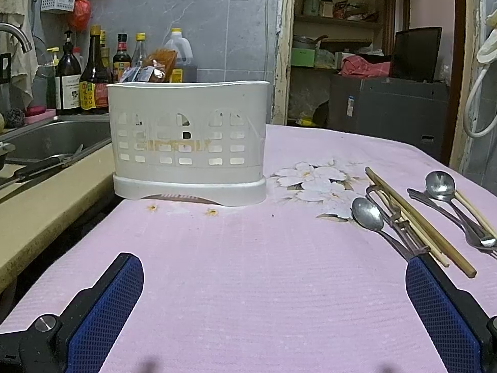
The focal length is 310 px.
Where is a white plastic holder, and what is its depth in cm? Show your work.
Location: (180, 139)
Edge pixels: (189, 83), (189, 198)
Apparent size = 198 - 83 = 115 px
True size ~ 12.1 cm
Distance = focal length * true size / apparent size = 310 * 12.1 / 115 = 32.6 cm
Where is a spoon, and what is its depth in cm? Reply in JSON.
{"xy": [367, 215], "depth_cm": 30.7}
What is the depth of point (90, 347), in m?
0.065
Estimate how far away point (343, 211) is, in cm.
32.6
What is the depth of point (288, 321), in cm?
17.4
